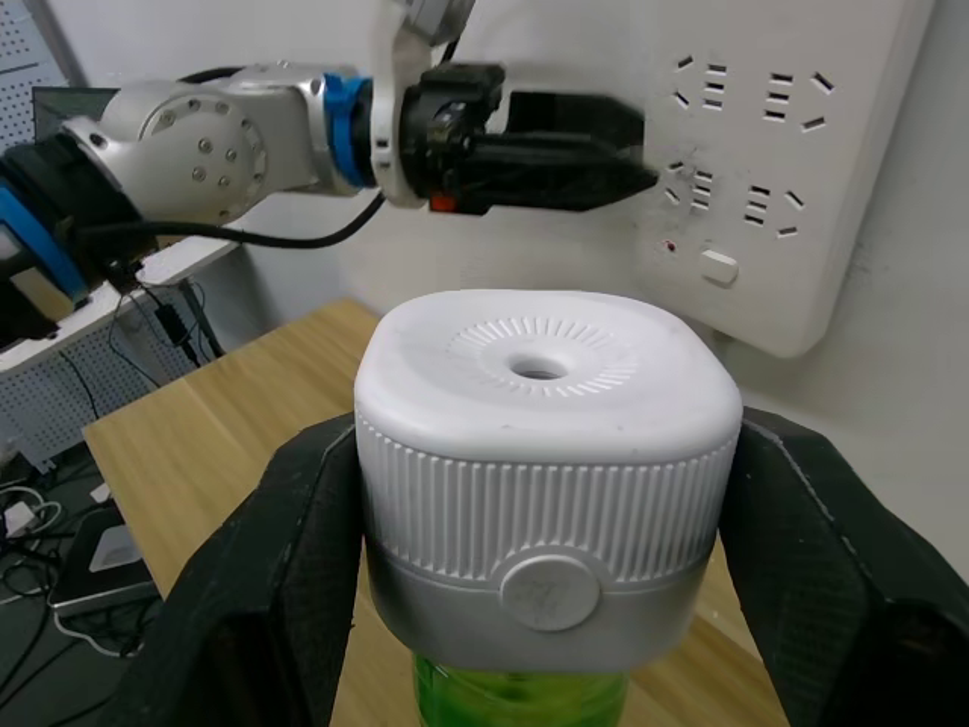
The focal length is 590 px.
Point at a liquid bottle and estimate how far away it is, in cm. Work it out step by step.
Position in the image: (456, 697)
Edges: (417, 691), (626, 691)
Size in pixels = 626 - 417 = 209 px
Actual size ≈ 3.4 cm
Depth = focal length × actual size / size in pixels = 590 × 3.4 / 209 = 9.6 cm
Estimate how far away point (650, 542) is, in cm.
7.4
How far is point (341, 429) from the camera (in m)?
0.09
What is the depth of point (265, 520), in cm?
6.6
